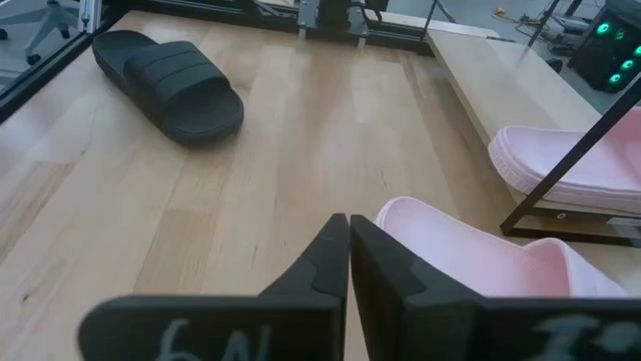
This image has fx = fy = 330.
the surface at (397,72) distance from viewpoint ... 53.4 cm
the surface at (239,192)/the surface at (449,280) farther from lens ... The surface at (239,192)
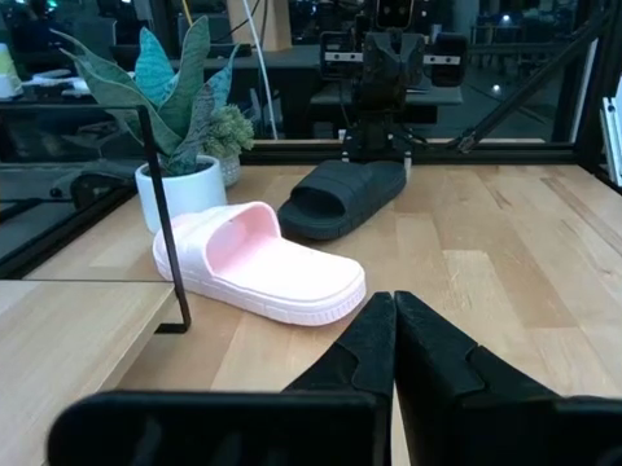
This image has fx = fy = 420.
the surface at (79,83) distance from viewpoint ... 222.1 cm
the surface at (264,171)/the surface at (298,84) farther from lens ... The surface at (298,84)
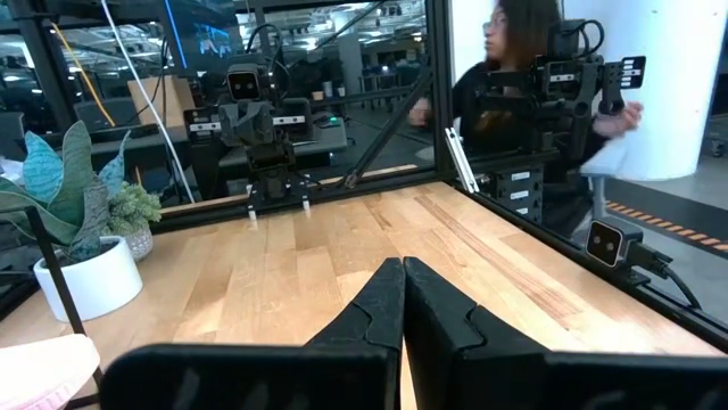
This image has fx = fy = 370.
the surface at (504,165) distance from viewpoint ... 82.6 cm
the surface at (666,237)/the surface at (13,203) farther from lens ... The surface at (666,237)
